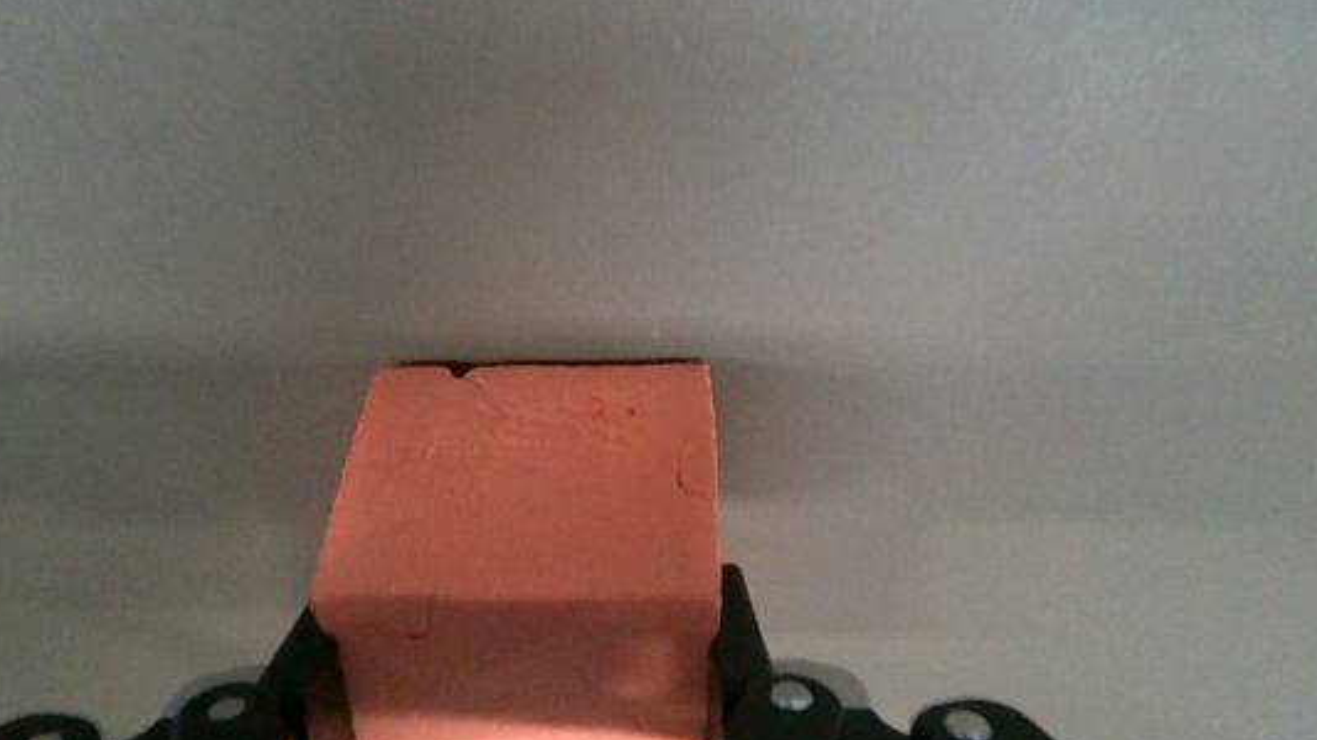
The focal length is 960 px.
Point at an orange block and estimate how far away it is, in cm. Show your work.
Position in the image: (519, 580)
Opposite edges: (314, 609), (718, 609)
Span in pixels = 718 - 314 = 404 px
Physical span ≈ 5.6 cm
Distance = focal length · physical span / span in pixels = 960 · 5.6 / 404 = 13.3 cm
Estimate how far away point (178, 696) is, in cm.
20.9
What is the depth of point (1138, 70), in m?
0.154
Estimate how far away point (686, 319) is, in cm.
17.3
